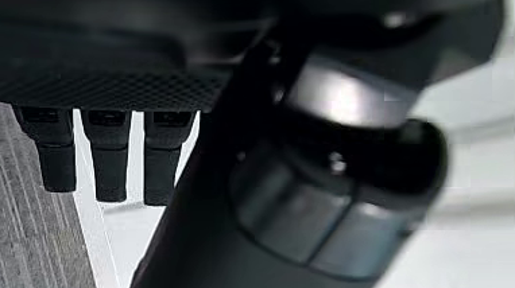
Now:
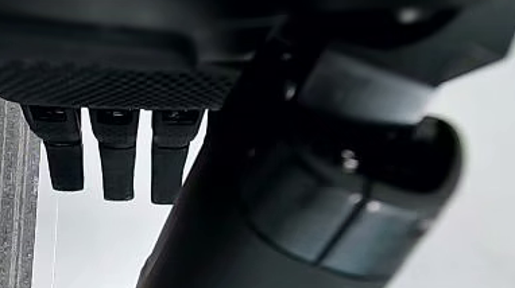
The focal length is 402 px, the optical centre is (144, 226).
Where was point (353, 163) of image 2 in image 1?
on the gripper
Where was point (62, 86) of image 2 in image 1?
on the gripper
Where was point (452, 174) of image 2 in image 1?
on the gripper
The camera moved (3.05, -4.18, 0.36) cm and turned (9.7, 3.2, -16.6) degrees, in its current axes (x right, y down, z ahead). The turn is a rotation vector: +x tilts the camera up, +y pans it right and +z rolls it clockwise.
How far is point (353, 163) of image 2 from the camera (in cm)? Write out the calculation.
Match in image 1: it moves with the camera, so can't triangulate
Depth ≈ 4.2 cm
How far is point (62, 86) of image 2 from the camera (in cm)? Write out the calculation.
Match in image 1: it moves with the camera, so can't triangulate
Depth ≈ 8.1 cm
